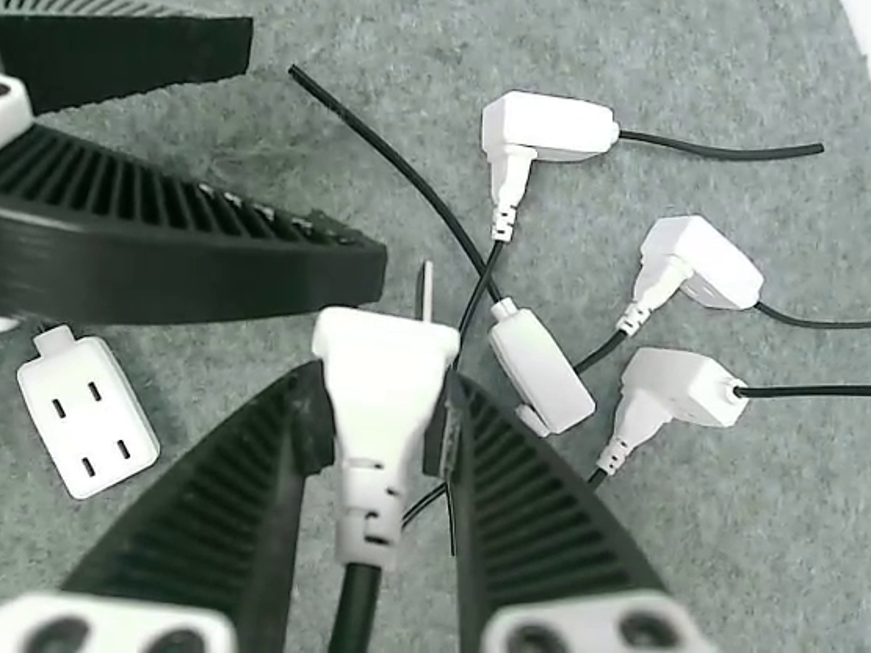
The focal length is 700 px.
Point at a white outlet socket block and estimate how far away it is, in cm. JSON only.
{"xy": [85, 411], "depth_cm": 24.0}
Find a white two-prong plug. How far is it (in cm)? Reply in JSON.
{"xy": [378, 348], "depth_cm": 12.9}
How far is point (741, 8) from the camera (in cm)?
34.9
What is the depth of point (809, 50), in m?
0.361
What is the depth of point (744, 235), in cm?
34.8
